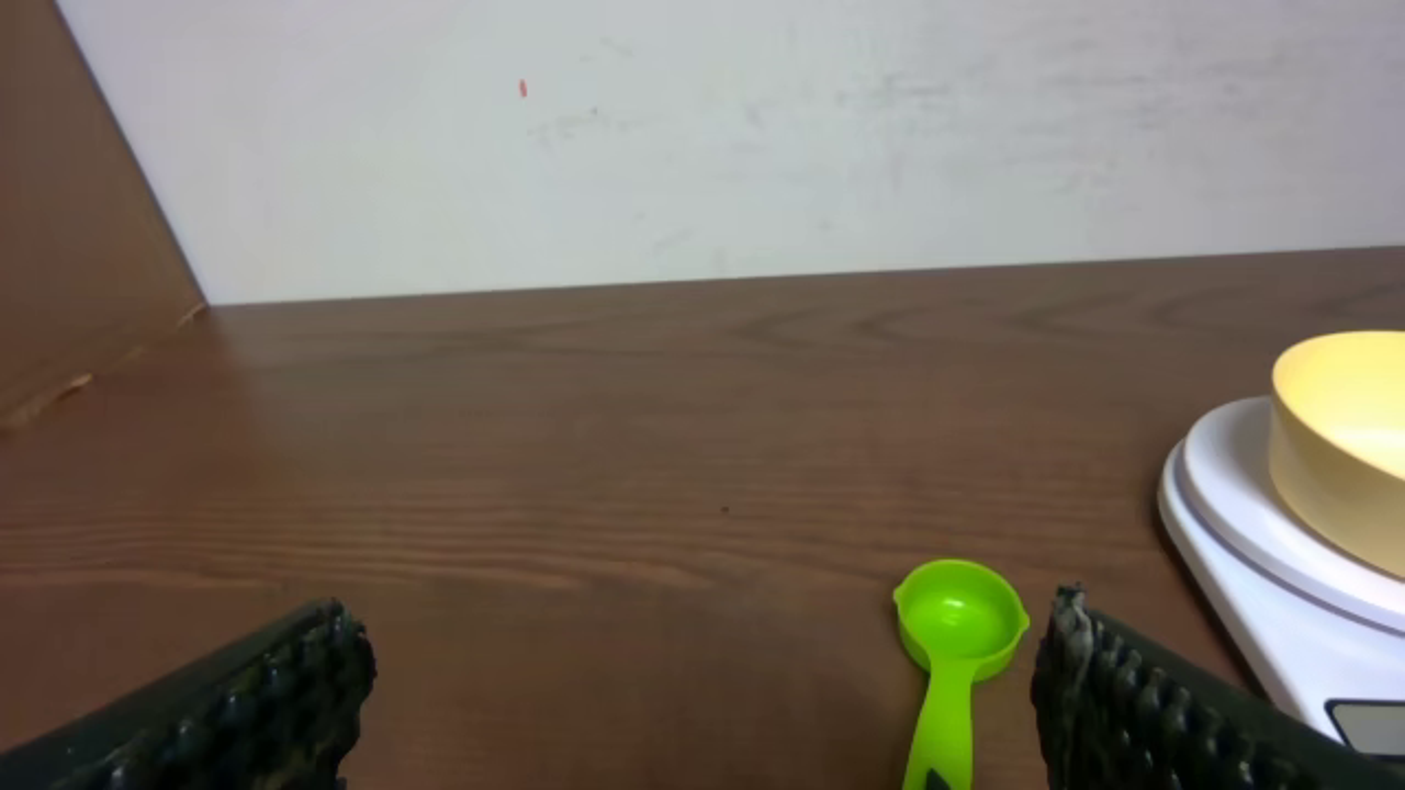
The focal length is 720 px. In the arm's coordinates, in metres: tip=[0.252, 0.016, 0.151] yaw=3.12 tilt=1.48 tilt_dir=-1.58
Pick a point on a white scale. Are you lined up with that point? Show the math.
White scale: pixel (1309, 606)
Spot straight below the gripper: below the picture
Offset right in the picture ≈ 0.208 m
Offset up in the picture ≈ 0.117 m
Picture right, in the arm's axes = (cos(yaw), sin(yaw)) = (cos(3.12), sin(3.12)) = (-1.000, 0.022)
Picture up, in the arm's axes = (-sin(yaw), cos(yaw)) = (-0.022, -1.000)
Move = offset right × picture right + offset up × picture up = 0.208 × (-1.000, 0.022) + 0.117 × (-0.022, -1.000) = (-0.211, -0.112) m
Target = tip + move = (0.252, 0.016) + (-0.211, -0.112) = (0.041, -0.096) m
Distance to move = √((-0.211)² + (-0.112)²) = 0.239 m
Lined up (within 0.02 m)? 0.239 ≥ 0.02, so no
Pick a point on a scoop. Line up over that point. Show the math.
Scoop: pixel (962, 622)
Spot straight below the gripper: below the picture
Offset right in the picture ≈ 0.087 m
Offset up in the picture ≈ 0.128 m
Picture right, in the arm's axes = (cos(yaw), sin(yaw)) = (cos(3.12), sin(3.12)) = (-1.000, 0.022)
Picture up, in the arm's axes = (-sin(yaw), cos(yaw)) = (-0.022, -1.000)
Move = offset right × picture right + offset up × picture up = 0.087 × (-1.000, 0.022) + 0.128 × (-0.022, -1.000) = (-0.090, -0.126) m
Target = tip + move = (0.252, 0.016) + (-0.090, -0.126) = (0.162, -0.110) m
Distance to move = √((-0.090)² + (-0.126)²) = 0.155 m
Lined up to begin with (within 0.02 m)? 0.155 ≥ 0.02, so no
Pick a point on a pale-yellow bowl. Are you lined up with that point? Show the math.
Pale-yellow bowl: pixel (1340, 374)
Spot straight below the gripper: below the picture
Offset right in the picture ≈ 0.258 m
Offset up in the picture ≈ 0.195 m
Picture right, in the arm's axes = (cos(yaw), sin(yaw)) = (cos(3.12), sin(3.12)) = (-1.000, 0.022)
Picture up, in the arm's axes = (-sin(yaw), cos(yaw)) = (-0.022, -1.000)
Move = offset right × picture right + offset up × picture up = 0.258 × (-1.000, 0.022) + 0.195 × (-0.022, -1.000) = (-0.262, -0.189) m
Target = tip + move = (0.252, 0.016) + (-0.262, -0.189) = (-0.010, -0.173) m
Distance to move = √((-0.262)² + (-0.189)²) = 0.323 m
Lined up (within 0.02 m)? 0.323 ≥ 0.02, so no
